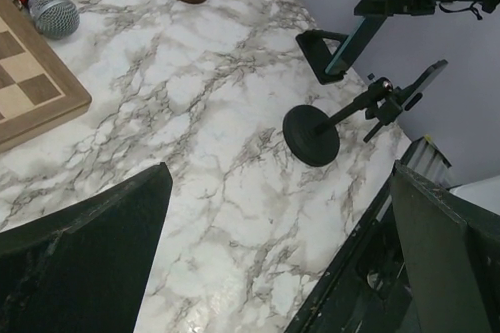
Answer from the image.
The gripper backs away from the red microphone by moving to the right.
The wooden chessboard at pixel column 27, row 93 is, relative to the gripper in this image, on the left.
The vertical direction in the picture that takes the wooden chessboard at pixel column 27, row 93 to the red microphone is up.
